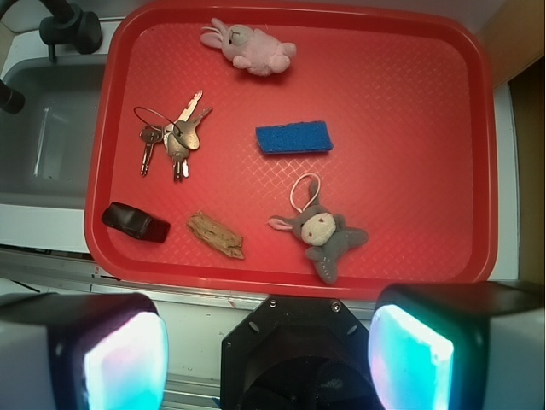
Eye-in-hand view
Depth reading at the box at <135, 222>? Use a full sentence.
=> From the lens, the box at <135, 222> is about 9.5 in away.
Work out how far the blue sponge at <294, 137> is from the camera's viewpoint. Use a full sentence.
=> In camera coordinates, the blue sponge at <294, 137> has a depth of 10.6 in.
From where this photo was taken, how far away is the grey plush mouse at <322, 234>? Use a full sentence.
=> From the lens, the grey plush mouse at <322, 234> is about 9.5 in away.
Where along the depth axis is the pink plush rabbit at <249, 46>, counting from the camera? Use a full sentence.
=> In this image, the depth of the pink plush rabbit at <249, 46> is roughly 10.6 in.
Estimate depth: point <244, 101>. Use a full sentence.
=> Point <244, 101> is at a depth of 11.6 in.
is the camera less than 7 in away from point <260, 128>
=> no
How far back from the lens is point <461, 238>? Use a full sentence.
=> Point <461, 238> sits 10.8 in from the camera.
